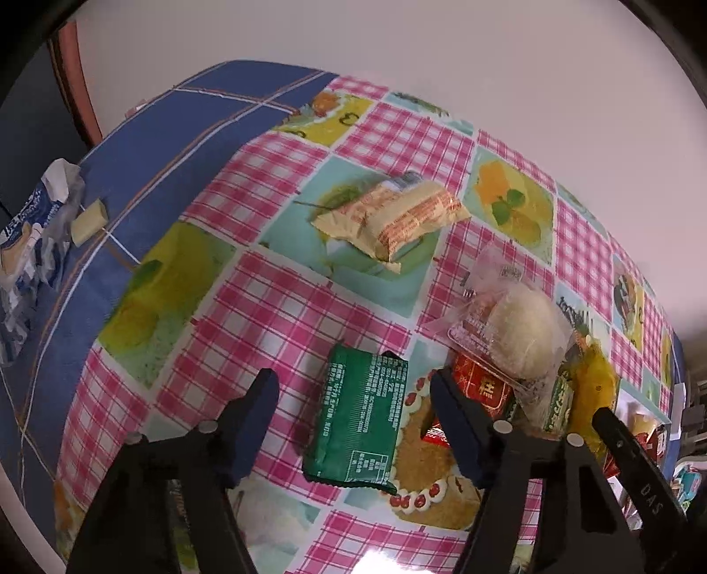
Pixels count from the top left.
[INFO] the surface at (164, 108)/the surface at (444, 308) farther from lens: surface at (164, 108)
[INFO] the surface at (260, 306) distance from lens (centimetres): 16.1
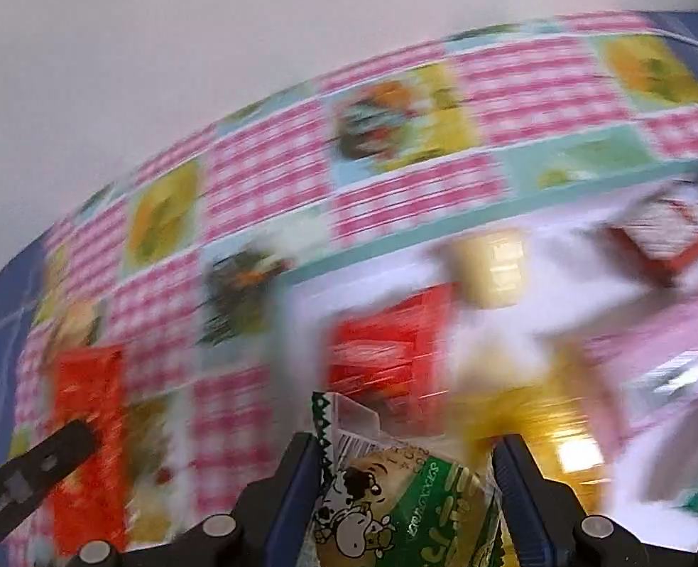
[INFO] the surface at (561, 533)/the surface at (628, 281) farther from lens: surface at (628, 281)
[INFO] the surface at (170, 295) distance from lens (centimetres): 35.6
